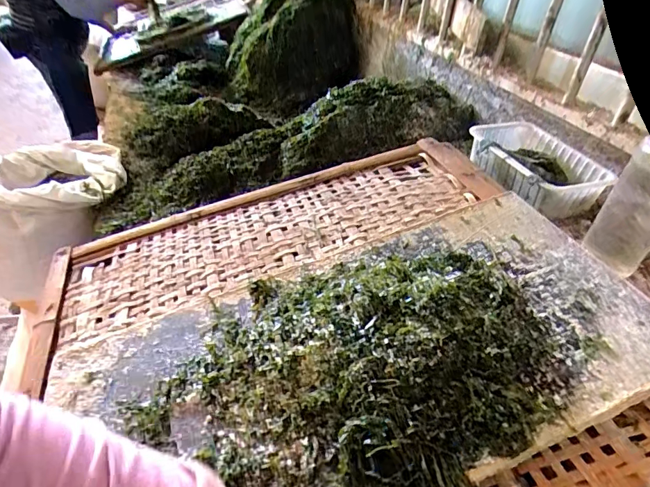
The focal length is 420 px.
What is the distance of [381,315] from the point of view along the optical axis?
0.491m

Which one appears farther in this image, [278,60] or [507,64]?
[278,60]

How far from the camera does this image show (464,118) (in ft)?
3.741

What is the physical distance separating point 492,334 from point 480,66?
2.684 feet

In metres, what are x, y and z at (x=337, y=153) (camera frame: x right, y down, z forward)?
(0.029, -0.216, 1.012)

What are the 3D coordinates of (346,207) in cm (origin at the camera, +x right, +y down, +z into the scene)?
(3.9, -6.7, 77.5)

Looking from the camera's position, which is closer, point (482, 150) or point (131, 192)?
point (482, 150)

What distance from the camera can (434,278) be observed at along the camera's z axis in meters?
0.550

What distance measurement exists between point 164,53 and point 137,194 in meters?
1.221

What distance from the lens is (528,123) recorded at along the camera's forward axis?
955mm

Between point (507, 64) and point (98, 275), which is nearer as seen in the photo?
point (98, 275)

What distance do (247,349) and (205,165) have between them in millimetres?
664

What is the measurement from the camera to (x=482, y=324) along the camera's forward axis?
18.78 inches

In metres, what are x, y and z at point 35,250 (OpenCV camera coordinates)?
(-0.686, 0.017, 1.000)

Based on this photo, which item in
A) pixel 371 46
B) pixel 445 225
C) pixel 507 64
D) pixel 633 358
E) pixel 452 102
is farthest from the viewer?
pixel 371 46

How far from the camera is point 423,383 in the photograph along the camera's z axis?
1.423 ft

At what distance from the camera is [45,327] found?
1246 mm

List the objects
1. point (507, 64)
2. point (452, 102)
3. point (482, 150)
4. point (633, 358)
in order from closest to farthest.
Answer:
point (633, 358), point (482, 150), point (507, 64), point (452, 102)

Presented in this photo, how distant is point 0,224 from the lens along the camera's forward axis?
0.981 m

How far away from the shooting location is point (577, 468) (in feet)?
1.325

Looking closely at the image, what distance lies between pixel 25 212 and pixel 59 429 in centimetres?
92.2

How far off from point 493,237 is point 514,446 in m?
0.306

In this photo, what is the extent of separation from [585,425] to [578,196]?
1.601 feet
